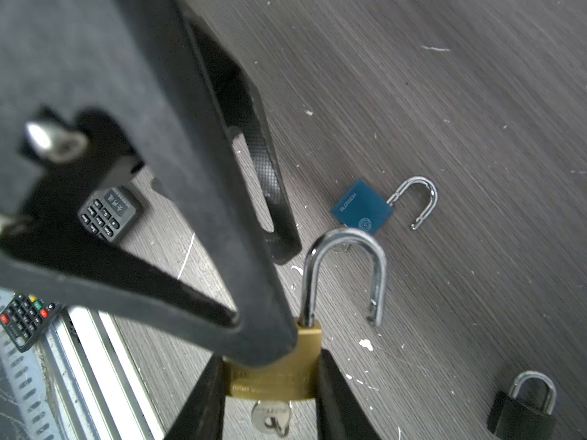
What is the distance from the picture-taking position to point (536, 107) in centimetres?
21.7

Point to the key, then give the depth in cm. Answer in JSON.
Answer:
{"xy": [270, 417], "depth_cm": 9.7}

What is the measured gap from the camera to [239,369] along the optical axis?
0.084 m

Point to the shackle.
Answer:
(345, 263)

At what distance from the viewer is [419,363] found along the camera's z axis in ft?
0.664

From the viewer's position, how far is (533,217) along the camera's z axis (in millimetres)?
208

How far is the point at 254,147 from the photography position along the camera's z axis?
0.360ft

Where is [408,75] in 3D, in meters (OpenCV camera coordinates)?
(0.099, -0.117, 0.227)

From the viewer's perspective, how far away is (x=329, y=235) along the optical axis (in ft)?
0.277

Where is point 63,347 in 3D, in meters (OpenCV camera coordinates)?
(-0.230, 0.119, 0.223)

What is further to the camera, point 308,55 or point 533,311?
point 308,55

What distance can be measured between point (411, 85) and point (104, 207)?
0.296 meters

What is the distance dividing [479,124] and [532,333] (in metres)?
0.154

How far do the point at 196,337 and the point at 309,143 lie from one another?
195mm

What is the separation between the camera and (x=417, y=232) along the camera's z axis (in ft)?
0.698

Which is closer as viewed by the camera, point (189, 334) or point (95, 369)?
point (189, 334)

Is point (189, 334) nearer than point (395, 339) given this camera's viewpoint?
Yes

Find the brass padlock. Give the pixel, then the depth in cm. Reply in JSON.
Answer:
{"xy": [277, 375], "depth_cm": 8.5}

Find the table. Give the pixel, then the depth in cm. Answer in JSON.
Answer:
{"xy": [467, 114], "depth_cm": 22.0}

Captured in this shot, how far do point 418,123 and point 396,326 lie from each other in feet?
0.524

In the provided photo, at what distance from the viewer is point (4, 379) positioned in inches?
8.82
